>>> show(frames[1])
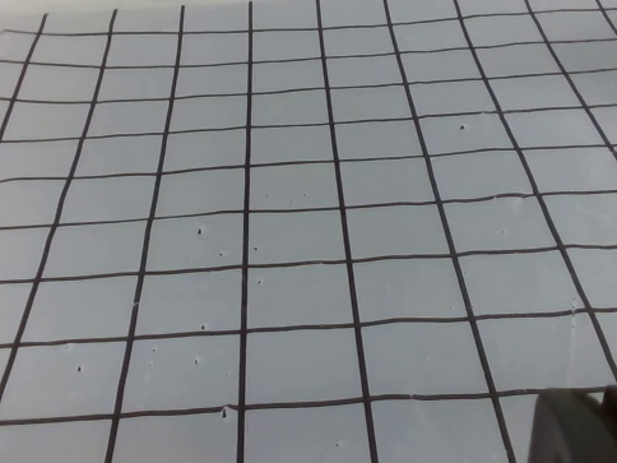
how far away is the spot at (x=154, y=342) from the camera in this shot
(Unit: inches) 12.9 in
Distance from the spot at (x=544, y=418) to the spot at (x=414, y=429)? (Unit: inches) 7.5 in
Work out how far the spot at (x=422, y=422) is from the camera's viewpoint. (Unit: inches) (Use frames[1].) 11.5 in
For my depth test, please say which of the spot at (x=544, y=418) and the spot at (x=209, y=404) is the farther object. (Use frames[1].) The spot at (x=209, y=404)
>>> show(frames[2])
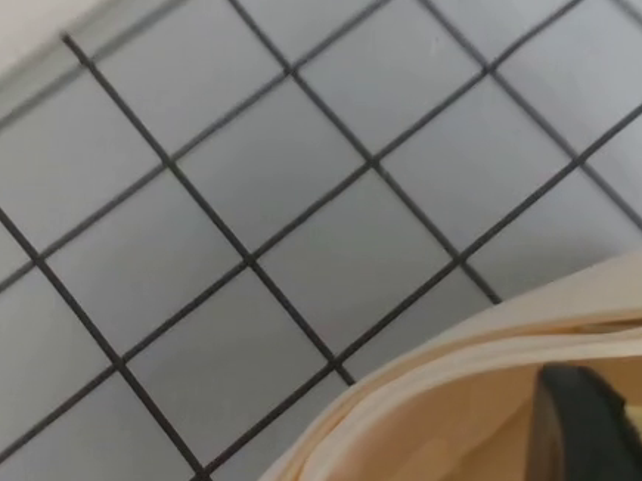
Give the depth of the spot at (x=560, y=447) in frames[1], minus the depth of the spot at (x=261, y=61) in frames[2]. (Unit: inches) -9.0 in
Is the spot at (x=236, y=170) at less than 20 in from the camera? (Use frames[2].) Yes
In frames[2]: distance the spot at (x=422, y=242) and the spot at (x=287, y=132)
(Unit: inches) 2.5 in
